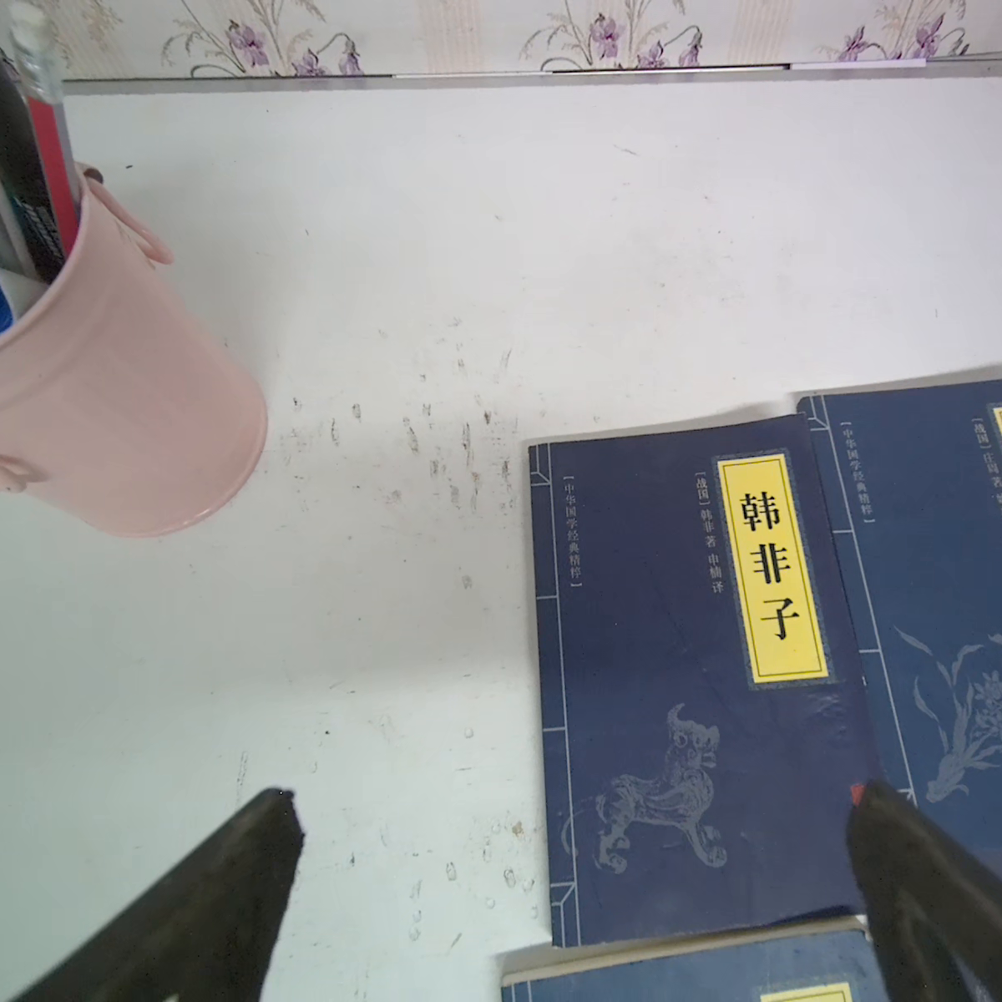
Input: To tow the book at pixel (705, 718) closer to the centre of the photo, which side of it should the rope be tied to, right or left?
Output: Left
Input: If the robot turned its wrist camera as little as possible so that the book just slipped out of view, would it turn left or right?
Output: Left
